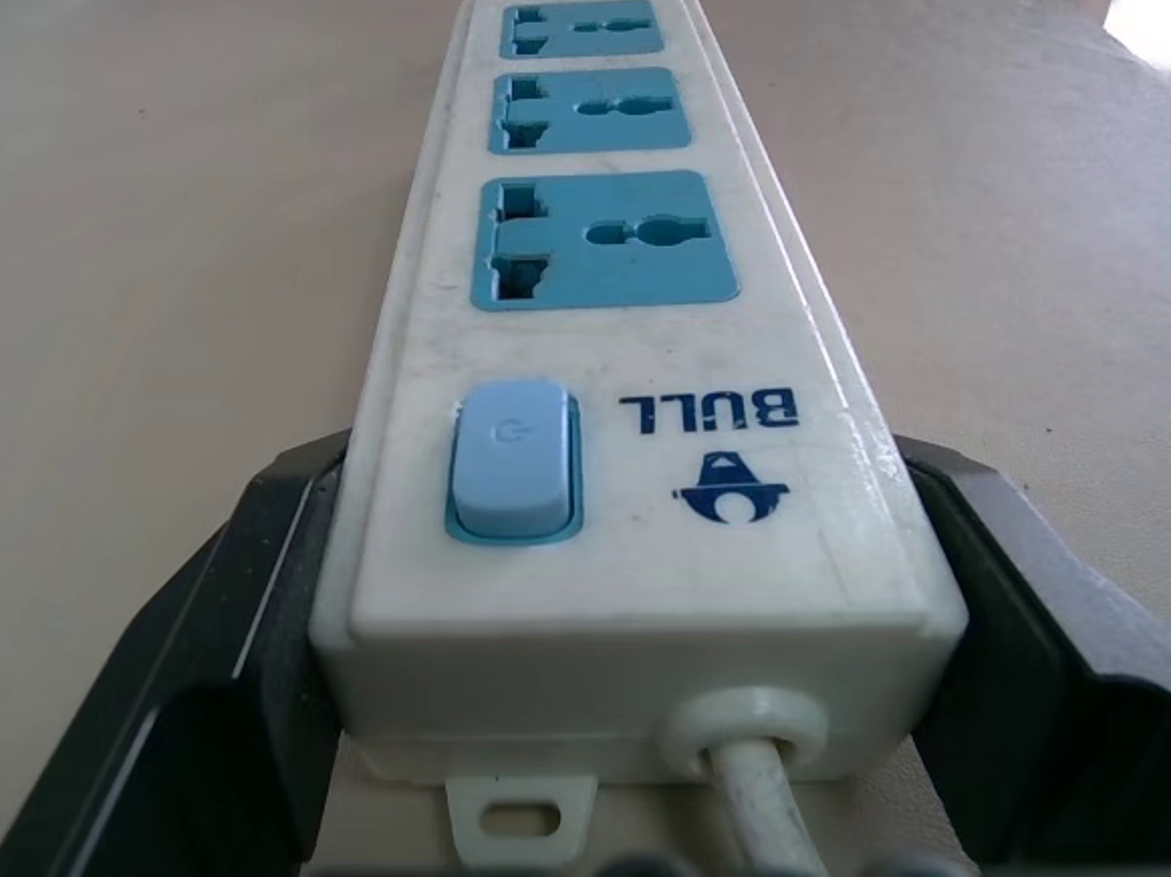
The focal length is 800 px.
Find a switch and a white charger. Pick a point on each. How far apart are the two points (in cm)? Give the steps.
Switch: pixel (510, 478), depth ≈ 7.1 cm
White charger: pixel (635, 553), depth ≈ 7.0 cm
Gap across the image ≈ 1.3 cm
Depth gap = 7.1 − 7.0 = 0.1 cm
Distance = √(gap across the image² + depth gap²) = √(1.3² + 0.1²) = 1.3 cm
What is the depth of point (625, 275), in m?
0.10
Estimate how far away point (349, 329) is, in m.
0.14
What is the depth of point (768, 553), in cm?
6.9
